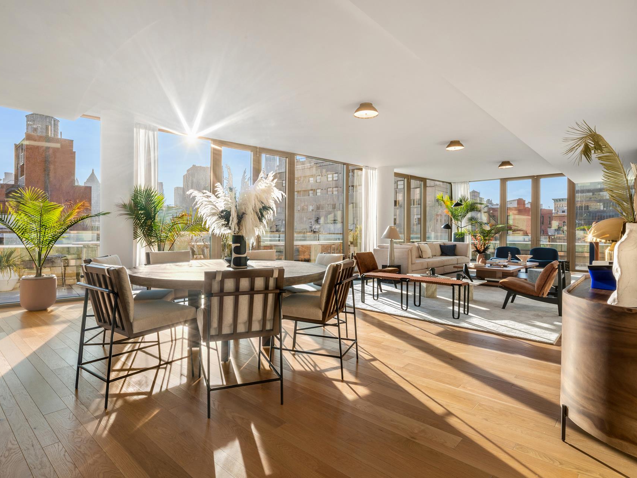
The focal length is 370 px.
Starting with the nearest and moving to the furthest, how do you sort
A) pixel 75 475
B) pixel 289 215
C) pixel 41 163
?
pixel 75 475
pixel 41 163
pixel 289 215

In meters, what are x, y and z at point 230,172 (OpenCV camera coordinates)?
(-0.72, -0.54, 2.99)

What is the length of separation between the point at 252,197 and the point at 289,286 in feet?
3.60

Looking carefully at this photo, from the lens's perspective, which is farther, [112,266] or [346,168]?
[346,168]

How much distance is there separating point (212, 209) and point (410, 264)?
5.27 m

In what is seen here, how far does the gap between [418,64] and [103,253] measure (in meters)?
4.74

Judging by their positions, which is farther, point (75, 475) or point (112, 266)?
point (112, 266)

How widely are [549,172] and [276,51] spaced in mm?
9833

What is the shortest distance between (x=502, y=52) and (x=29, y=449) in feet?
13.0

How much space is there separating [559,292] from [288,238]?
15.8 feet

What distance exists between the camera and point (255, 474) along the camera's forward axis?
1634 millimetres

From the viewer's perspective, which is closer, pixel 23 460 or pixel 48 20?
pixel 23 460

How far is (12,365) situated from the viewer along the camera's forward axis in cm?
285

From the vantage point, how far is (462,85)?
3.53 metres

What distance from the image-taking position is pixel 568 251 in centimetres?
1046

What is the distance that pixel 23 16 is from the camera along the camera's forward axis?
2.64 m

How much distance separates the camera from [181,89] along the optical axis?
4.24 m

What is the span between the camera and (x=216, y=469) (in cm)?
166

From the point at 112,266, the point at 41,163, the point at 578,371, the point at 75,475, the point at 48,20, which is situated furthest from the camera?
the point at 41,163

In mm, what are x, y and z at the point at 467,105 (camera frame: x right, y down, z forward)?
(1959, -1758, 4855)

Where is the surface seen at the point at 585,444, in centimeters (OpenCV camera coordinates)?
(137, 105, 191)

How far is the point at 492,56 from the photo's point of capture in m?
2.95

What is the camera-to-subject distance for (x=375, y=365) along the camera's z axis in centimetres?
297
